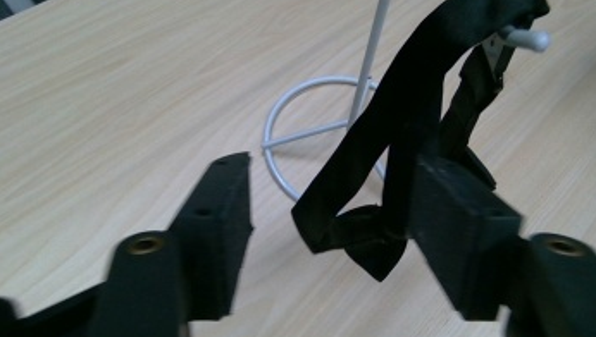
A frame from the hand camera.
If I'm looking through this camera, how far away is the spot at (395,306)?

roughly 25.5 cm

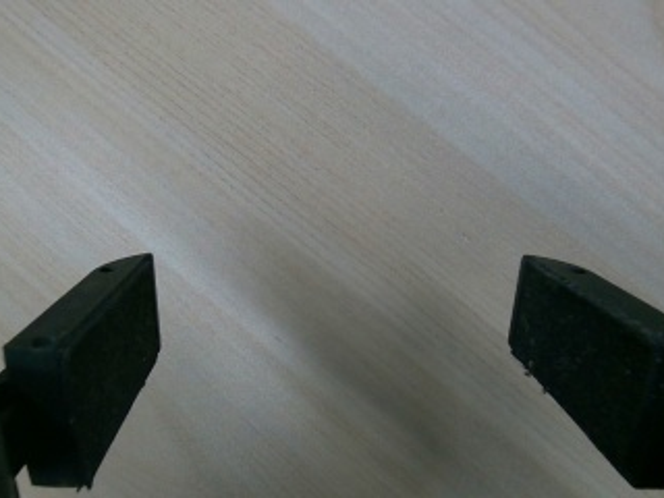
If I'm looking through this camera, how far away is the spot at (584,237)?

roughly 13.5 cm

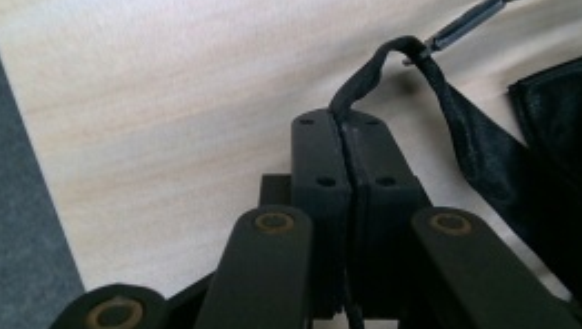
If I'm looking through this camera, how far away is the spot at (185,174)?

roughly 12.4 cm

